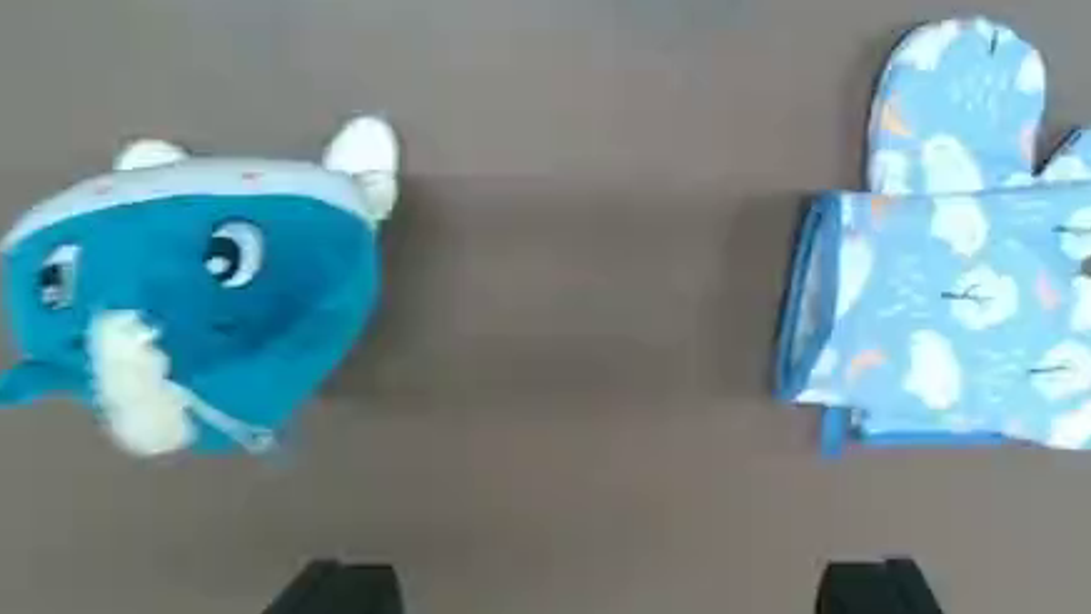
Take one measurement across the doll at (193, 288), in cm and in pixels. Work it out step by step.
True span ≈ 11.2 cm
Edges: (190, 155), (198, 450)
Apparent span = √((198 − 190)² + (450 − 155)²) = 295 px
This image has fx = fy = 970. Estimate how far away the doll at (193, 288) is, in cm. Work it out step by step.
Depth = focal length × true span ÷ apparent span = 970 × 11.2 ÷ 295 = 36.8 cm
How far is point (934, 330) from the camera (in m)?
0.57
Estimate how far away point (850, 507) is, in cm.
63.5
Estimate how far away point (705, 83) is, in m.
0.55
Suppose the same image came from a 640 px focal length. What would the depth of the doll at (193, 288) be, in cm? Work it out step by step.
Depth = focal length × true span ÷ apparent span = 640 × 11.2 ÷ 295 = 24.3 cm
